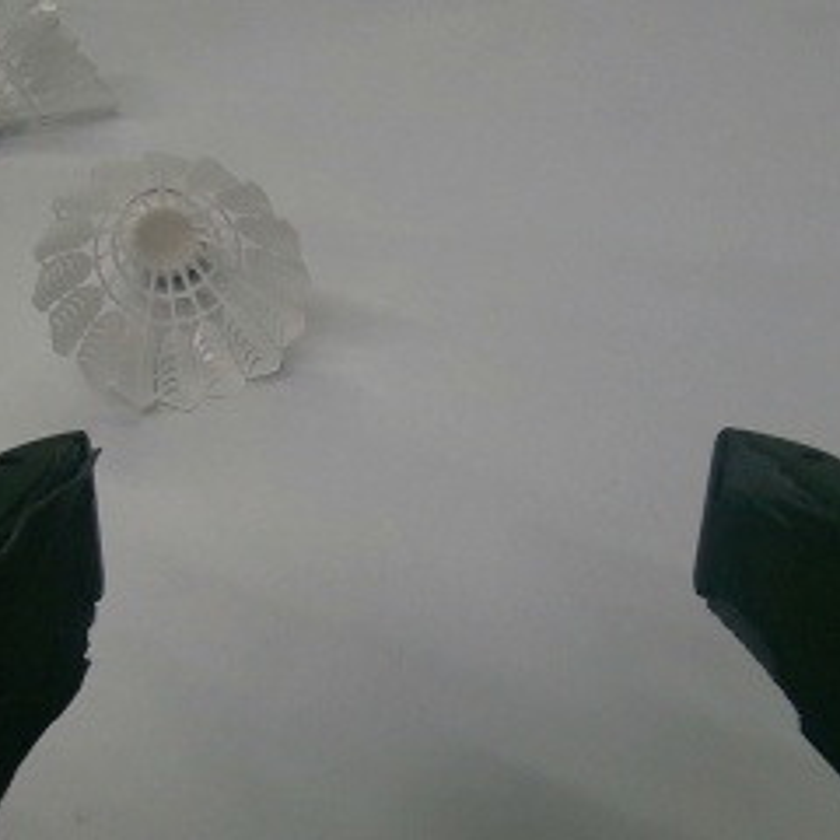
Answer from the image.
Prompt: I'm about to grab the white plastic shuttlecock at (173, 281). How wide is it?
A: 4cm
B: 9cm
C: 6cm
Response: C

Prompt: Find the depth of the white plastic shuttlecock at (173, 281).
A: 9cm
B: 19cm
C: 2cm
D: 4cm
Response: B

